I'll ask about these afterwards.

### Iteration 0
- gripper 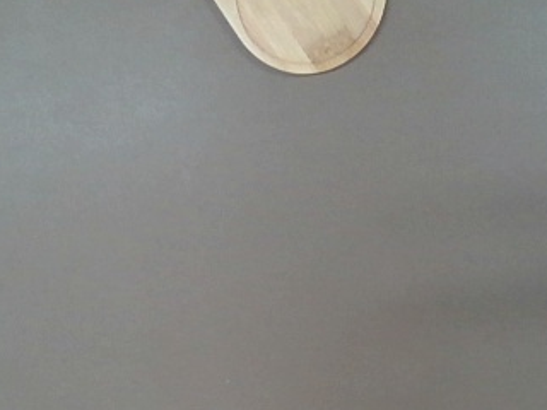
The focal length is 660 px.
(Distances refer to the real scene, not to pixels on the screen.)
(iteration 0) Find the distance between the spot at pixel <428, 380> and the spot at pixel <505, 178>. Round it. 20 cm

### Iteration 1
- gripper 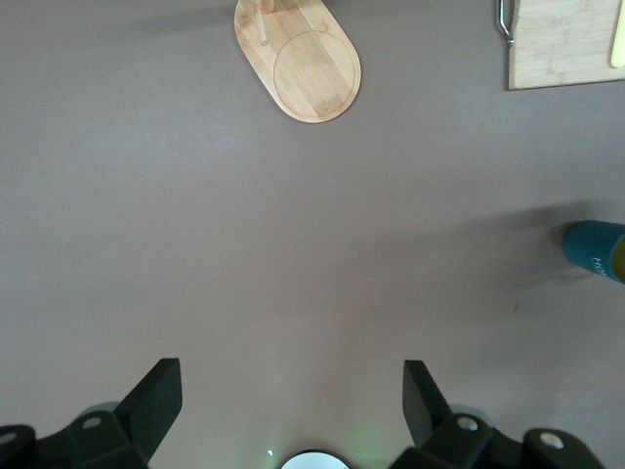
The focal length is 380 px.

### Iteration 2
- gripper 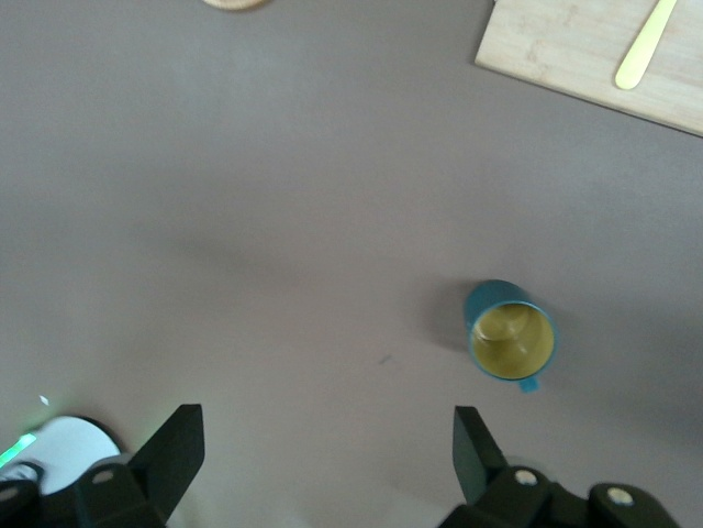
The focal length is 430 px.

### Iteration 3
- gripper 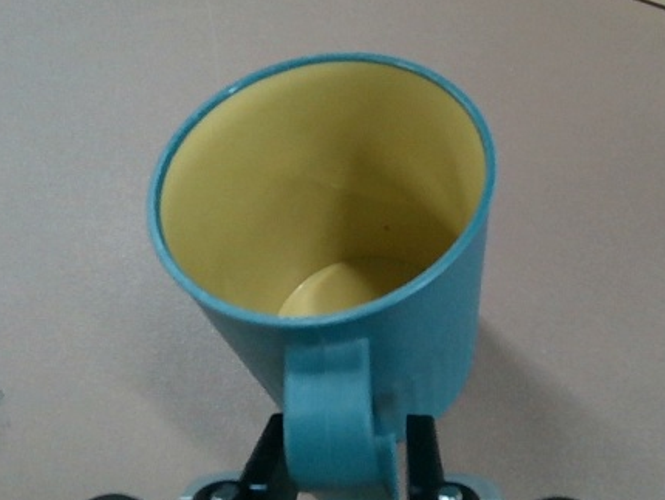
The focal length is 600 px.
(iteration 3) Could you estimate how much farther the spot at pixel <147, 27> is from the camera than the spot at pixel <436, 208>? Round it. 17 cm
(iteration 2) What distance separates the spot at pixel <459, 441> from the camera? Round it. 14 cm

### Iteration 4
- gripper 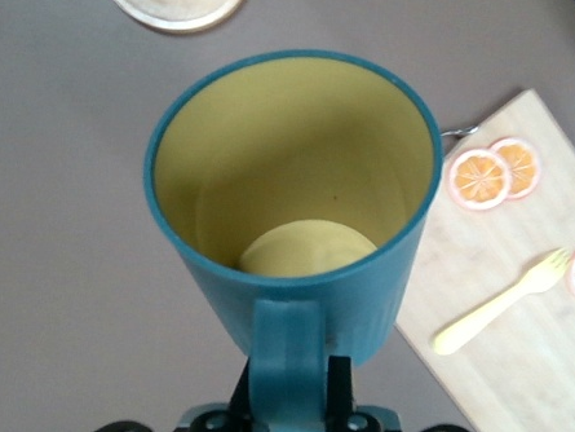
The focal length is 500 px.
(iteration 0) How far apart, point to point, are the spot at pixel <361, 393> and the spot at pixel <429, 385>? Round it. 7 cm
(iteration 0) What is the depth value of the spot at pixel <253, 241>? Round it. 62 cm
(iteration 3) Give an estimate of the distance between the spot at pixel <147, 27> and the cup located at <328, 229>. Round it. 22 cm
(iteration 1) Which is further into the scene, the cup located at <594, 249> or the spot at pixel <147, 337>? the spot at pixel <147, 337>
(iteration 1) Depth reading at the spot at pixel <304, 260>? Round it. 63 cm
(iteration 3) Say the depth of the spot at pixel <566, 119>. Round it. 27 cm
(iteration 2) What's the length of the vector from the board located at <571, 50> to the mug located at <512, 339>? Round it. 30 cm
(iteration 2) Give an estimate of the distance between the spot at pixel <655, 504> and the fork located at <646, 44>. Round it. 45 cm
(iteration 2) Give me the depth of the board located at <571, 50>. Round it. 42 cm
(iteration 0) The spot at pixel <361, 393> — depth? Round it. 63 cm
